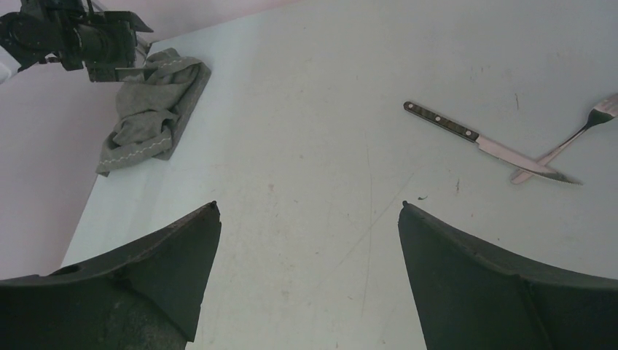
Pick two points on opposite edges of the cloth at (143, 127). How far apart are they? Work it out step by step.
Real size: about 28.0 cm
Opposite edges: (124, 167), (178, 54)
Size in the image = sqrt((178 - 124)^2 + (167 - 54)^2) = 125 px
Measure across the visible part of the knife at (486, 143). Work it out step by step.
Real size: about 22.0 cm
Opposite edges: (404, 105), (567, 182)
Size in the image = sqrt((567 - 404)^2 + (182 - 105)^2) = 180 px
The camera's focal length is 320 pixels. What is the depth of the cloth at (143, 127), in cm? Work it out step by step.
Distance = focal length * real size / size in the image = 320 * 28.0 / 125 = 71.7 cm
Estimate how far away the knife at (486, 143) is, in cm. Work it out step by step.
Distance = focal length * real size / size in the image = 320 * 22.0 / 180 = 39.1 cm
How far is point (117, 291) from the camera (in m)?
0.070
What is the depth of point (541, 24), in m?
0.435
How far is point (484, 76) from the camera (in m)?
0.440
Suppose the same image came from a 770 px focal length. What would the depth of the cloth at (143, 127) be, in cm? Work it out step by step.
Distance = focal length * real size / size in the image = 770 * 28.0 / 125 = 172.5 cm
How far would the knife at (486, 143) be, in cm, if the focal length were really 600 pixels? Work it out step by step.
Distance = focal length * real size / size in the image = 600 * 22.0 / 180 = 73.3 cm
